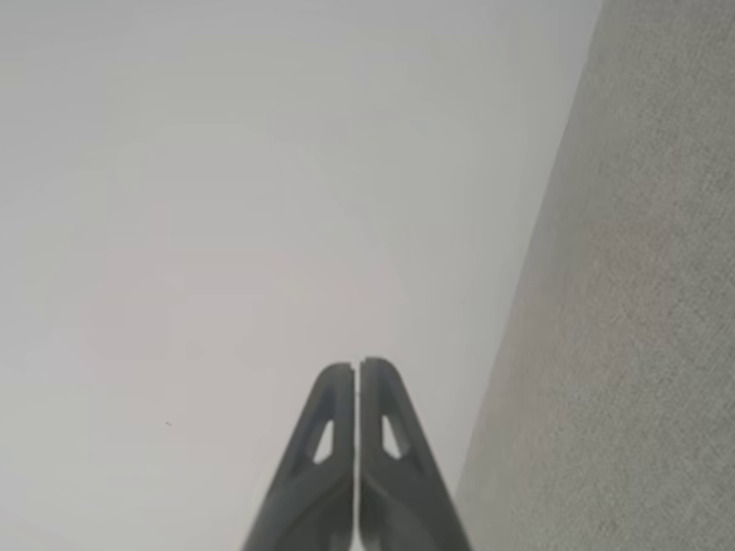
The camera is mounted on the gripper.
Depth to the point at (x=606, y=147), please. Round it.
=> Relative to the camera, the point at (x=606, y=147) sits at a depth of 32 cm.
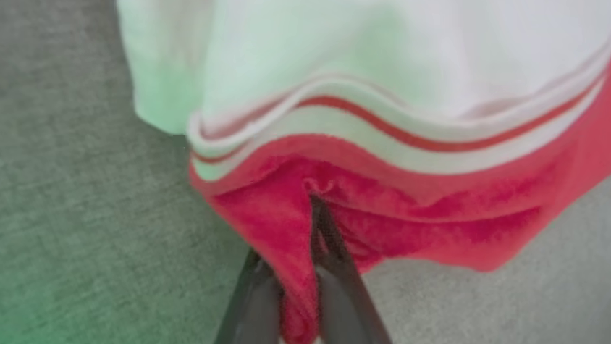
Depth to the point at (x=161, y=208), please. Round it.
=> Relative to the camera, the point at (x=161, y=208) sits at a depth of 9 cm.
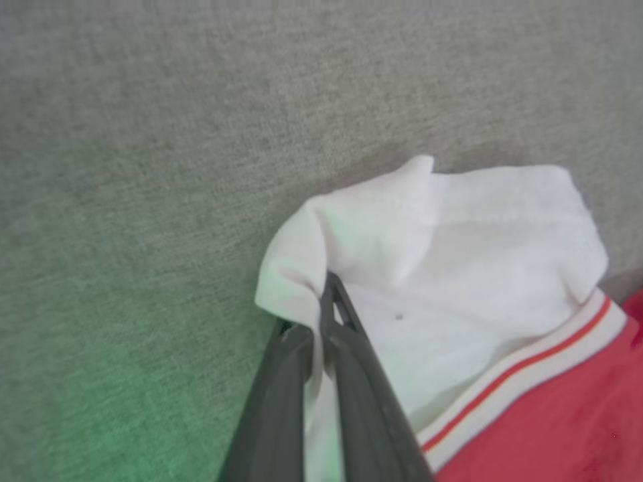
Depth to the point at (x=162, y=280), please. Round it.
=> Relative to the camera, the point at (x=162, y=280) sits at a depth of 10 cm.
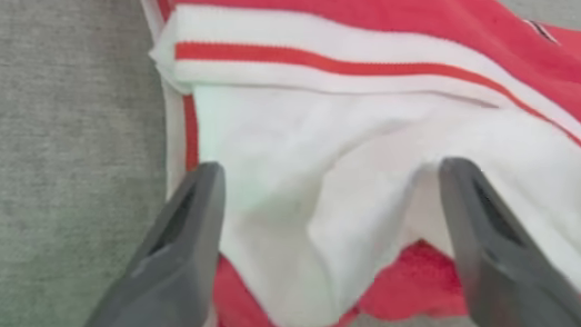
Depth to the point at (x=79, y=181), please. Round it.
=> Relative to the camera, the point at (x=79, y=181) sits at a depth of 13 cm.
